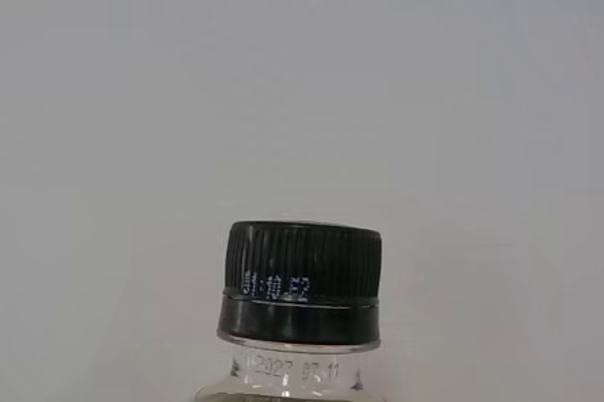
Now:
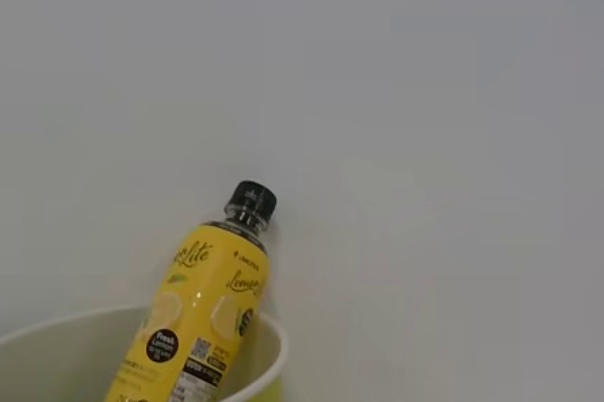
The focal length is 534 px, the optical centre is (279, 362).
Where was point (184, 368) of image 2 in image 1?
out of view
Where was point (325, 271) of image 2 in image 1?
out of view
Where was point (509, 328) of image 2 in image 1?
out of view
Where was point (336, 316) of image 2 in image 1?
out of view
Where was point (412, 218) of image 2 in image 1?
out of view
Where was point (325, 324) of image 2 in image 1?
out of view
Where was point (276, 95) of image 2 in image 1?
out of view
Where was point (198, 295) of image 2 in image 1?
out of view
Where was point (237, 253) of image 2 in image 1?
out of view
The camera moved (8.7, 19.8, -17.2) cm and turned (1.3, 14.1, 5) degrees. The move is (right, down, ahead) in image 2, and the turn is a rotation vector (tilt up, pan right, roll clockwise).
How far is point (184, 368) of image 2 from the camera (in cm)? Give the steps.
Same point in image 1: out of view, so can't triangulate
Depth by eye ≈ 31.9 cm
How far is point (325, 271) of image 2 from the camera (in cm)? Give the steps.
Same point in image 1: out of view, so can't triangulate
Depth by eye ≈ 39.0 cm
